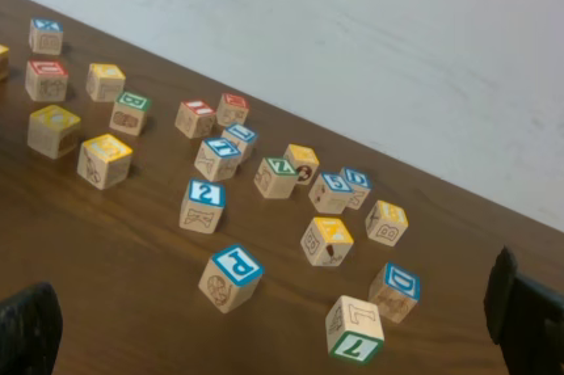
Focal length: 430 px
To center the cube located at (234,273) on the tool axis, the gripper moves 25 millimeters to the left and 117 millimeters down.
